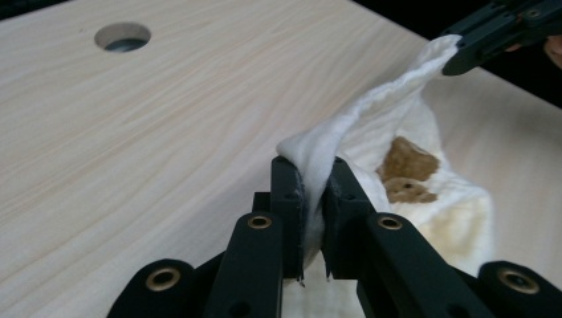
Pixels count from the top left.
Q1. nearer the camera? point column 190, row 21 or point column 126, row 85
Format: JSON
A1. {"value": "point column 126, row 85"}

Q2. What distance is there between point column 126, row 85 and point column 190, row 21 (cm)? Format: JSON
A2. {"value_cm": 10.8}

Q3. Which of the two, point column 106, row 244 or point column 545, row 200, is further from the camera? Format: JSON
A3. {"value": "point column 545, row 200"}

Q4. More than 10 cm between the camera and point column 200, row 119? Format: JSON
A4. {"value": true}

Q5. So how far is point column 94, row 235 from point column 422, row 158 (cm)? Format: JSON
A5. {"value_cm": 21.0}

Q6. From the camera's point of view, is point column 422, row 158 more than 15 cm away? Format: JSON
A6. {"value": true}

